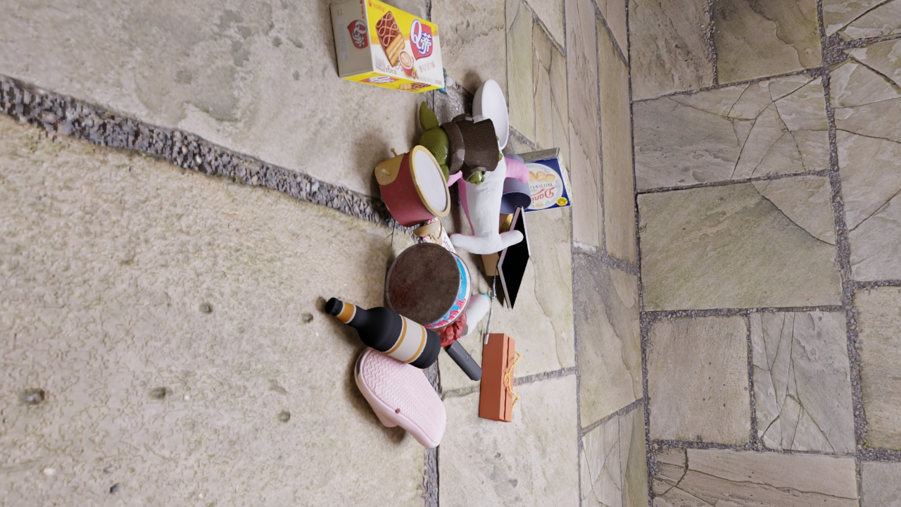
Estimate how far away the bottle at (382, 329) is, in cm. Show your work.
Edge pixels: (326, 301), (437, 357)
Physical span across the view ≈ 17.5 cm
Span in pixels = √((437 − 326)² + (357 − 301)²) = 124 px
Focal length ≈ 650 px
Depth = focal length × physical span ÷ span in pixels = 650 × 17.5 ÷ 124 = 91.7 cm
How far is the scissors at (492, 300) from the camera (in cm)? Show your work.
Edge pixels: (495, 265), (485, 344)
Physical span across the view ≈ 16.4 cm
Span in pixels = √((495 − 485)² + (344 − 265)²) = 80 px
Depth = focal length × physical span ÷ span in pixels = 650 × 16.4 ÷ 80 = 133.2 cm
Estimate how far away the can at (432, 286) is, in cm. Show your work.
Edge pixels: (390, 266), (466, 305)
Physical span across the view ≈ 13.3 cm
Span in pixels = √((466 − 390)² + (305 − 266)²) = 85 px
Depth = focal length × physical span ÷ span in pixels = 650 × 13.3 ÷ 85 = 101.7 cm
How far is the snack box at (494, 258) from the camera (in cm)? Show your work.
Edge pixels: (504, 214), (486, 275)
Physical span across the view ≈ 13.9 cm
Span in pixels = √((504 − 486)² + (275 − 214)²) = 64 px
Depth = focal length × physical span ÷ span in pixels = 650 × 13.9 ÷ 64 = 141.2 cm
